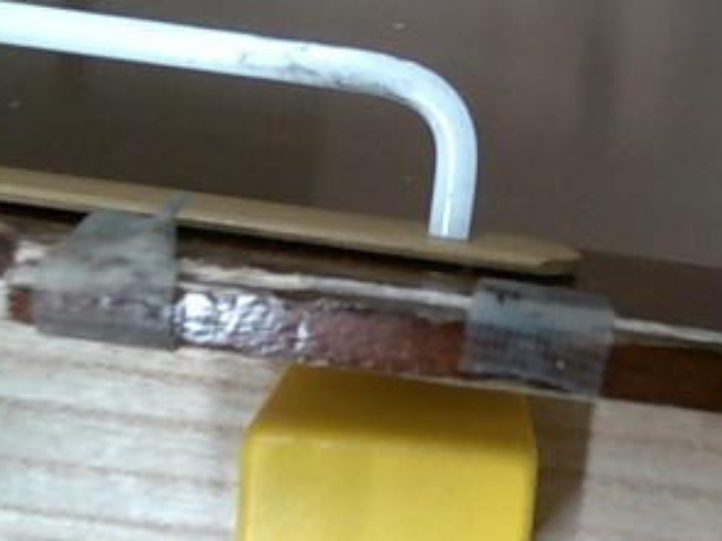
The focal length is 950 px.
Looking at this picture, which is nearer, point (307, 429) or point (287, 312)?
point (287, 312)

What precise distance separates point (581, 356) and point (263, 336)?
4.4 centimetres

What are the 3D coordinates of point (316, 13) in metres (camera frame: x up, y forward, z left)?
(0.082, 0.300, 0.014)

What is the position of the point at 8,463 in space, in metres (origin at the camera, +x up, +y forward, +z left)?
(-0.043, 0.220, 0.078)

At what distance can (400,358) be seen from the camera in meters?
0.130

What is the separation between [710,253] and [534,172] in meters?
0.064

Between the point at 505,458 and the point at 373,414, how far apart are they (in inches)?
0.95

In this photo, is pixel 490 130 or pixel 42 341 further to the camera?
pixel 490 130

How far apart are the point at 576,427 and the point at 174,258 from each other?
101 millimetres

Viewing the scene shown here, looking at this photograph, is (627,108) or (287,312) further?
(627,108)

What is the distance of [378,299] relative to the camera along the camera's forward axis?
130mm

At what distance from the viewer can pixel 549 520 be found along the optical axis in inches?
8.13

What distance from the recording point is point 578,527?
20.6 cm

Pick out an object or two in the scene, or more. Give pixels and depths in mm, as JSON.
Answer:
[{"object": "yellow block", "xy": [385, 539], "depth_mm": 158}]

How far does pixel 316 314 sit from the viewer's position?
0.430 feet

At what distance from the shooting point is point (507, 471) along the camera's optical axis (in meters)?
0.153

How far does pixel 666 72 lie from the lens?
29.1 centimetres

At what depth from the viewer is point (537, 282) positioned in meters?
0.148
